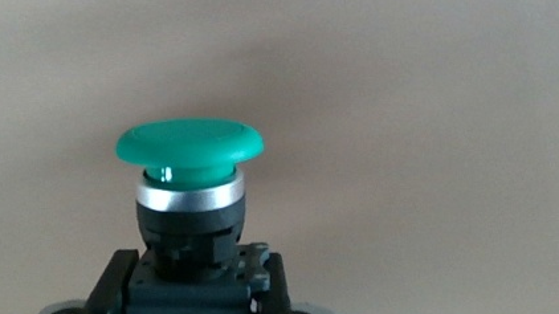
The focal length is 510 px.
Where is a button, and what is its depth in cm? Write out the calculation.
Location: (188, 143)
Edge pixels: (117, 153), (258, 153)
Apparent span = 258 - 117 = 141 px
True span ≈ 3.7 cm
Distance = focal length × true span / apparent span = 510 × 3.7 / 141 = 13.4 cm
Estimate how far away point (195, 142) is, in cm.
12.9
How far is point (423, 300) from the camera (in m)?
0.341
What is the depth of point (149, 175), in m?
0.134
